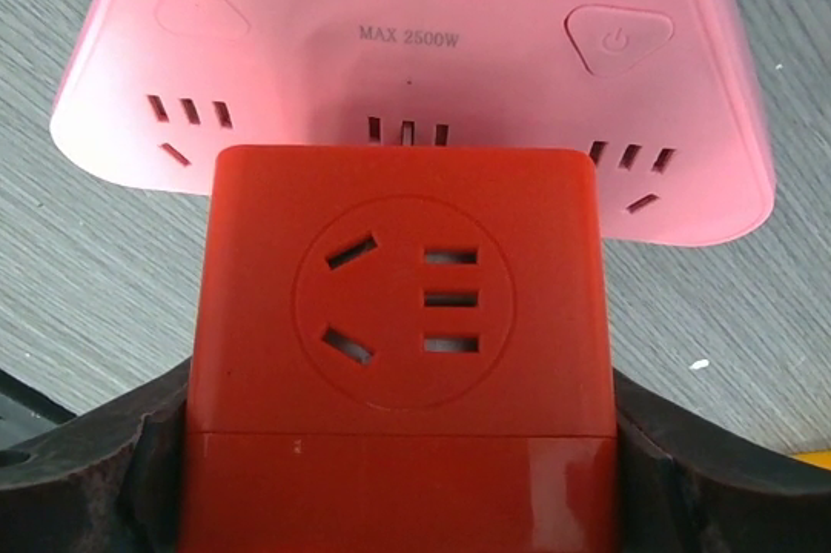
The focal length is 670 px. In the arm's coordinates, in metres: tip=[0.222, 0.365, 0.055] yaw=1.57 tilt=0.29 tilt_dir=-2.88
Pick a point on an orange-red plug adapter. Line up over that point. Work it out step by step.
Orange-red plug adapter: at (398, 446)
Going straight down, the gripper lands at: (420, 232)
Offset right in the image ≈ 0.005 m (measured parallel to the ground, though from here the point appears left of the landing spot)
Offset up in the image ≈ 0.027 m (measured parallel to the ground, though from here the point appears below the landing spot)
Image right, in the arm's axes = (cos(yaw), sin(yaw)) = (cos(1.57), sin(1.57)) = (0.001, 1.000)
Image up, in the arm's axes = (-sin(yaw), cos(yaw)) = (-1.000, 0.001)
Move = offset right * image right + offset up * image up = 0.005 * (0.001, 1.000) + 0.027 * (-1.000, 0.001) = (-0.027, 0.005) m
Target = tip + move = (0.222, 0.365) + (-0.027, 0.005) = (0.195, 0.370) m
Distance to move = sqrt((-0.027)^2 + 0.005^2) = 0.027 m
Lined up before moving (within 0.02 m)? 0.027 >= 0.02, so no
